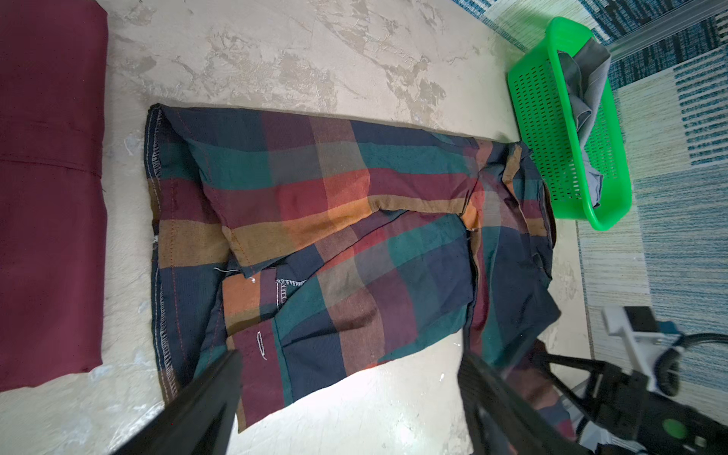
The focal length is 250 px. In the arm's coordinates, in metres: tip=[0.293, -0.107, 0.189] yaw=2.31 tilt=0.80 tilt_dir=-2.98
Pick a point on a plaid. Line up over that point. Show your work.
Plaid: at (347, 239)
Spot straight below the gripper: (258, 310)
Gap right in the picture ≈ 0.089 m
Gap up in the picture ≈ 0.065 m
Picture right, in the arm's axes = (cos(yaw), sin(yaw)) = (cos(2.31), sin(2.31)) = (-0.674, 0.739)
Picture up, in the arm's axes = (-sin(yaw), cos(yaw)) = (-0.739, -0.674)
Move = gap right · picture right + gap up · picture up = 0.089 · (-0.674, 0.739) + 0.065 · (-0.739, -0.674) = (-0.108, 0.022) m
Target = tip + move = (0.293, -0.107) + (-0.108, 0.022) = (0.185, -0.085) m
Distance to move = √((-0.108)² + 0.022²) = 0.110 m
Lined up to begin with (within 0.02 m)? 0.110 ≥ 0.02, so no
